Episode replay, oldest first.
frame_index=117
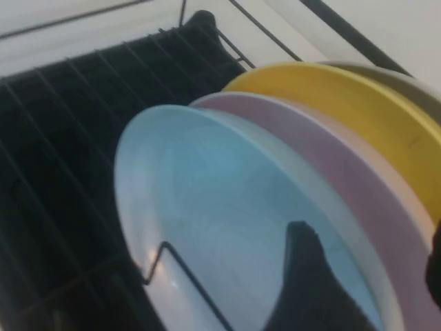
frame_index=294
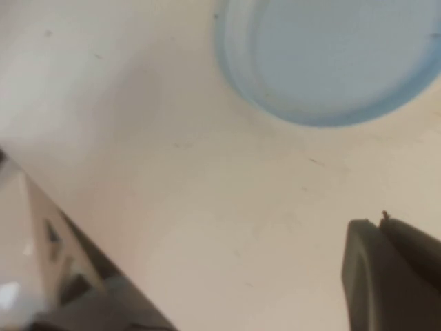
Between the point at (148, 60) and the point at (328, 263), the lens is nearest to the point at (328, 263).
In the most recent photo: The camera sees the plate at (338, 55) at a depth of 13.5 inches.
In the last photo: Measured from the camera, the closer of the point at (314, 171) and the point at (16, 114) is the point at (314, 171).
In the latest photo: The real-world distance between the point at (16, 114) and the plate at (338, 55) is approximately 13.9 inches.
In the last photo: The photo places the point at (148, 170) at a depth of 15.9 inches.
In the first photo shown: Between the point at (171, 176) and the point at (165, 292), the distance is 3.1 inches.
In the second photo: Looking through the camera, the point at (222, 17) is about 15.5 inches away.
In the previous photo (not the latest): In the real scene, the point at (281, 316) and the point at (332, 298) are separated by 0.4 inches, point to point.
